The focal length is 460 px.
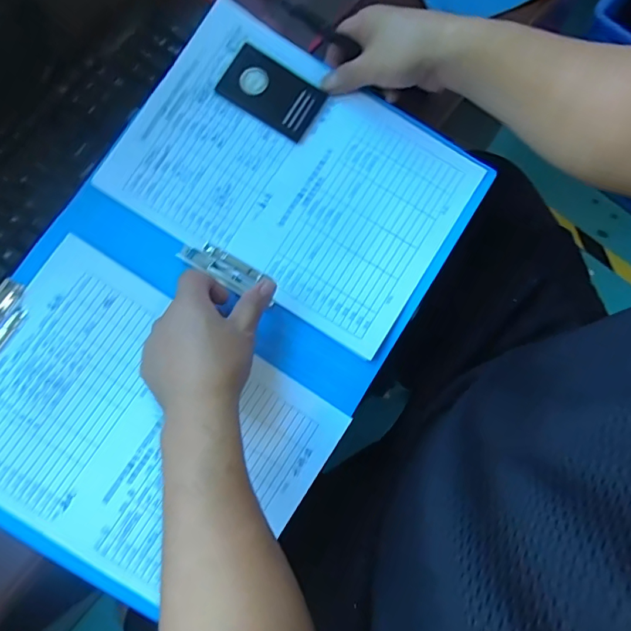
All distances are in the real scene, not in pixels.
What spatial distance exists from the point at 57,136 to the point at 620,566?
51.3cm

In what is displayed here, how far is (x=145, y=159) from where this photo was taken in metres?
0.43

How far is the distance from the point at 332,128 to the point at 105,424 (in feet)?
1.09

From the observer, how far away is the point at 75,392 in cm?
39.1

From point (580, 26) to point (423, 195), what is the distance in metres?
0.69

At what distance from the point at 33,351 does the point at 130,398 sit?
0.09 m

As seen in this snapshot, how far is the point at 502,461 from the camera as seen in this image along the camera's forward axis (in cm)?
30.8

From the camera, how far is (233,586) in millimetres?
250

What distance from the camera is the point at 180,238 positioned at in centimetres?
42.0

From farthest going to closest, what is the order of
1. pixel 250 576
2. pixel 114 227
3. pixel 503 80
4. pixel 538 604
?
pixel 114 227 > pixel 503 80 > pixel 250 576 > pixel 538 604

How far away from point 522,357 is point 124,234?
366mm

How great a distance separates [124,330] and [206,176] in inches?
6.15

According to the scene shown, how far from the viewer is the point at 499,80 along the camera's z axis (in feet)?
1.21

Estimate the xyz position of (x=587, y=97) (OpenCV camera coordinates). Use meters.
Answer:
(0.205, -0.164, 0.350)

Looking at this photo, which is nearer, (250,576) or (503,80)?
(250,576)

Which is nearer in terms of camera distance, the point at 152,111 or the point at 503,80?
the point at 503,80

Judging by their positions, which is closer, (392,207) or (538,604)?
(538,604)

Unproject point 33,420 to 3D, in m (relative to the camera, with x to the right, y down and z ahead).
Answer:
(-0.233, 0.086, 0.384)

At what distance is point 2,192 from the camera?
0.42m

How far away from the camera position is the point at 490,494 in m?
0.29

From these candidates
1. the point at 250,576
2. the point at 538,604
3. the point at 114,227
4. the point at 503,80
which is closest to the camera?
the point at 538,604

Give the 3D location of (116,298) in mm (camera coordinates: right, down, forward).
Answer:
(-173, -15, 403)

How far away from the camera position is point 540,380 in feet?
1.14
